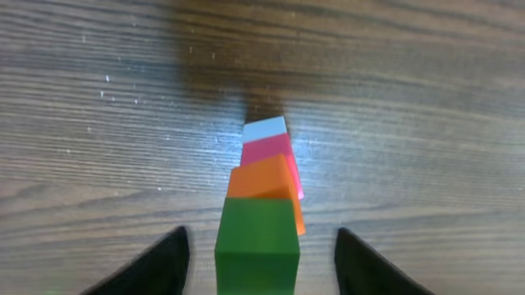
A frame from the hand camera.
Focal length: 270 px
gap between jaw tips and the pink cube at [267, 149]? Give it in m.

approximately 0.048 m

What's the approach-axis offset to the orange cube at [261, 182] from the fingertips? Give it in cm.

approximately 1.7 cm

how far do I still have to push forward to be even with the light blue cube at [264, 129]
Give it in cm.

approximately 7.1 cm

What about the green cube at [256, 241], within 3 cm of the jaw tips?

yes

